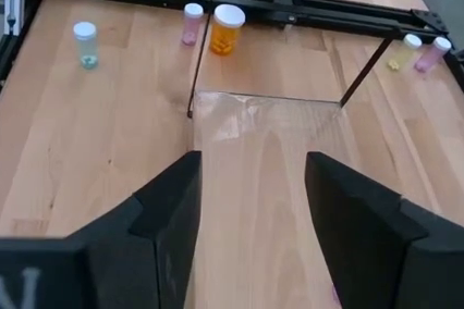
tool tip to the white cap near (231, 19), distance please
A: 16.7 inches
B: 34.9 inches
C: 24.1 inches
D: 50.4 inches
A
